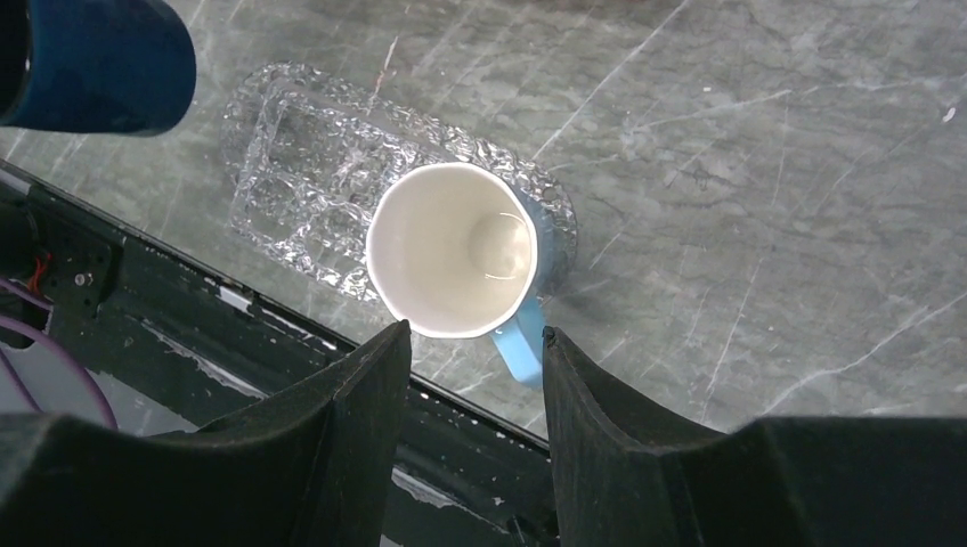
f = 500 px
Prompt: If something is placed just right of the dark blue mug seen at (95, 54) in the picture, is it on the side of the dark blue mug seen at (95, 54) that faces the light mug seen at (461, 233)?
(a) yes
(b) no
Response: a

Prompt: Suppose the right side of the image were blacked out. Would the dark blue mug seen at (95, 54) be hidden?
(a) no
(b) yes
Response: a

